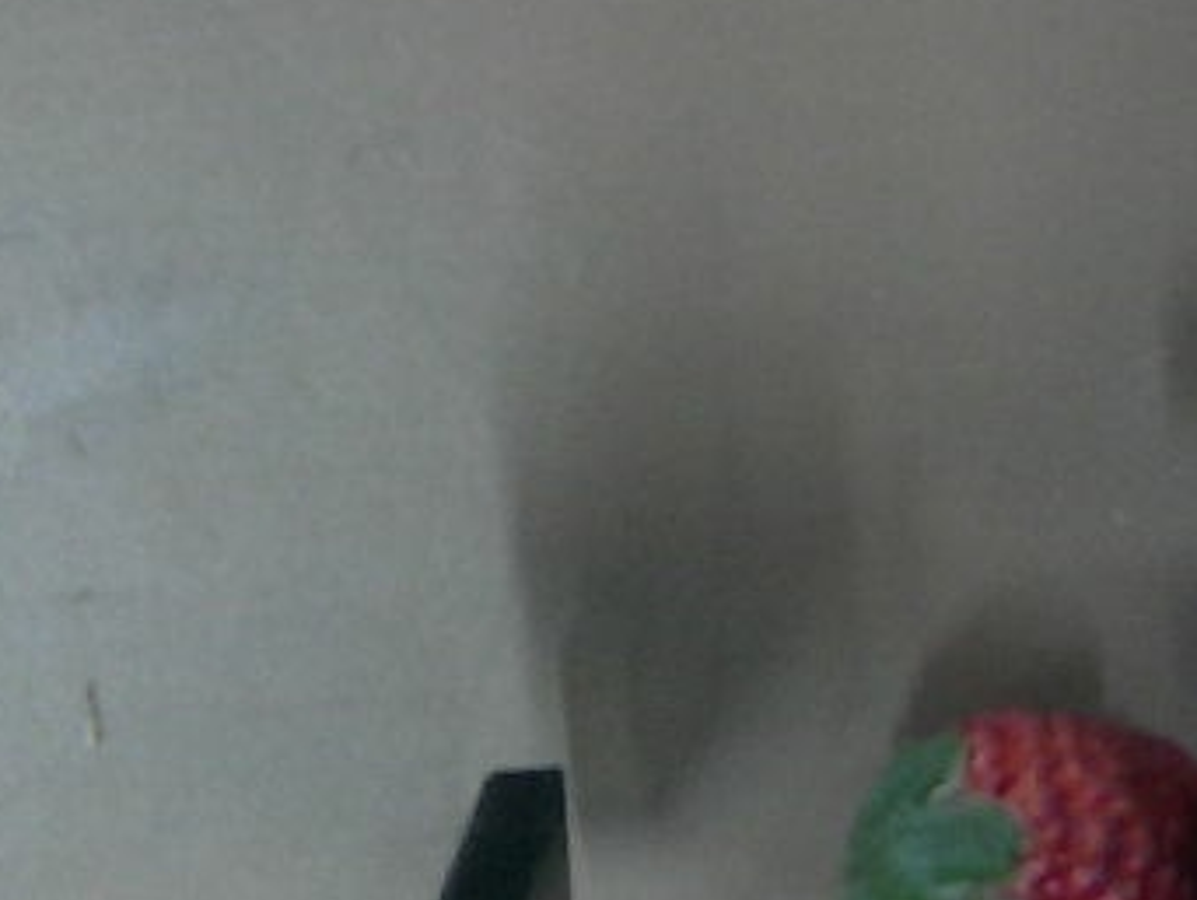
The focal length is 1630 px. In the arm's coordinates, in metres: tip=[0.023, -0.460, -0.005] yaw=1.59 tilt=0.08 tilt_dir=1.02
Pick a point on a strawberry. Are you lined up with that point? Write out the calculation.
Strawberry: at (1027, 870)
Spot straight below the gripper: (887, 846)
Gap right in the image ≈ 0.007 m
Gap up in the image ≈ 0.012 m
Image right, in the arm's axes = (cos(yaw), sin(yaw)) = (cos(1.59), sin(1.59)) = (-0.019, 1.000)
Image up, in the arm's axes = (-sin(yaw), cos(yaw)) = (-1.000, -0.019)
Move = gap right · image right + gap up · image up = 0.007 · (-0.019, 1.000) + 0.012 · (-1.000, -0.019) = (-0.012, 0.007) m
New position = tip + move = (0.023, -0.460) + (-0.012, 0.007) = (0.011, -0.453) m
Length of the move = √((-0.012)² + 0.007²) = 0.014 m
Lined up (within 0.02 m)? 0.014 < 0.02, so yes
